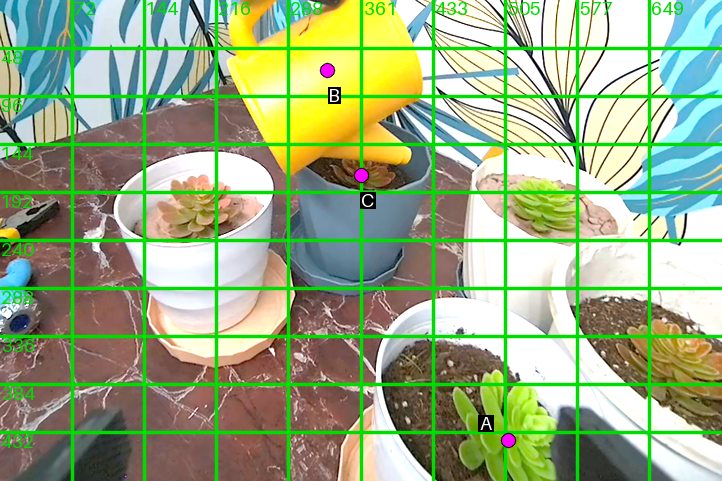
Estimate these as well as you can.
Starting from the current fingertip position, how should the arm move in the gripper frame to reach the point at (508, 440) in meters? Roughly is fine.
Right 0.09 m, down 0.14 m, forward 0.10 m.
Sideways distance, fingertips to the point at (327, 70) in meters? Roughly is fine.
Left 0.01 m.
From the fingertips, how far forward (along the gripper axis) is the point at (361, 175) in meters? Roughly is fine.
0.34 m.
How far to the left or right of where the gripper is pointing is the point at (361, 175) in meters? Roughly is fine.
Right 0.02 m.
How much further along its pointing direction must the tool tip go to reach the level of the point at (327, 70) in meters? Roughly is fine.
0.26 m.
